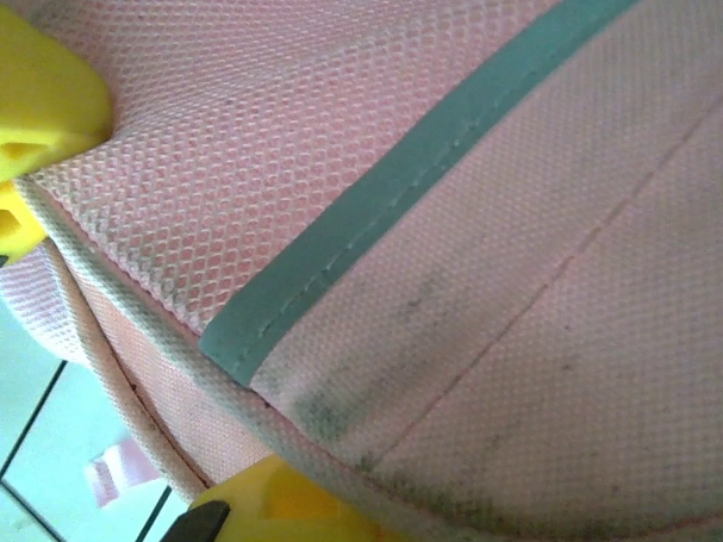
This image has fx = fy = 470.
Distance of point [98, 29] from the lens (centimetres)?
I'd estimate 9.1 cm.
What is the distance between the camera and point [533, 393] (centimetres)?
That's 6.7 cm.
is the camera less than 20 cm away from point [204, 180]
Reply YES or NO.
YES
Camera distance of point [538, 129] (centimetres)?
Its depth is about 8.0 cm.
Tell me whether point [260, 106] is closer to the camera than point [153, 510]. Reply YES or NO.
YES
